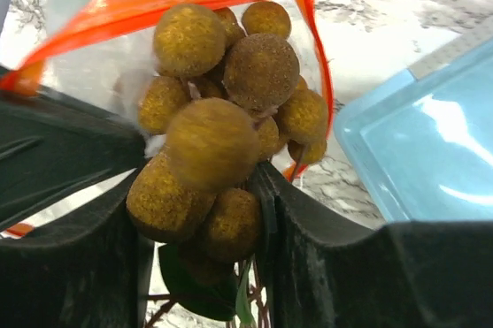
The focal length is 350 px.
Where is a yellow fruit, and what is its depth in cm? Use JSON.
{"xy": [188, 42], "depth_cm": 9.8}
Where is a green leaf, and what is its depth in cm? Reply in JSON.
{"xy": [212, 303], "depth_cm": 12.5}
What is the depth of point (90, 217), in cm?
8.3
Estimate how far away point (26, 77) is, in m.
0.115
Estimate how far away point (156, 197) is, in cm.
8.9
